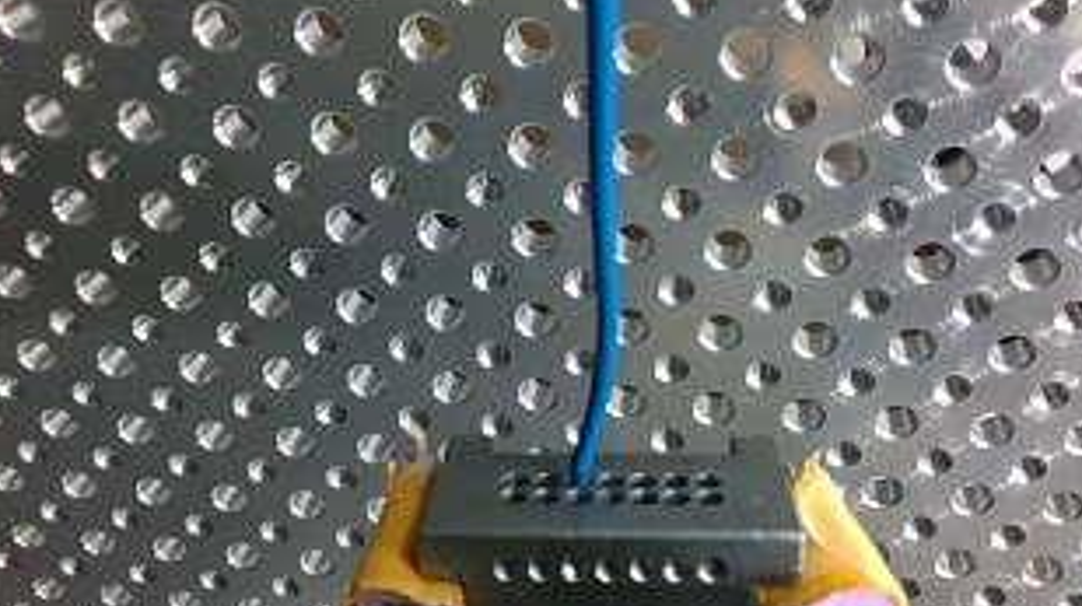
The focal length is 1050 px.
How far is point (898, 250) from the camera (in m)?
0.211
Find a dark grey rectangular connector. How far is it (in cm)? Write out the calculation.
Location: (660, 541)
Endpoints: (425, 525), (800, 525)
Apparent size = 800 − 425 = 375 px
True size ≈ 4.2 cm
Depth = focal length × true size ÷ apparent size = 1050 × 4.2 ÷ 375 = 11.8 cm
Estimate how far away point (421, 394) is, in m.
0.244
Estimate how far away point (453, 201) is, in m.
0.216
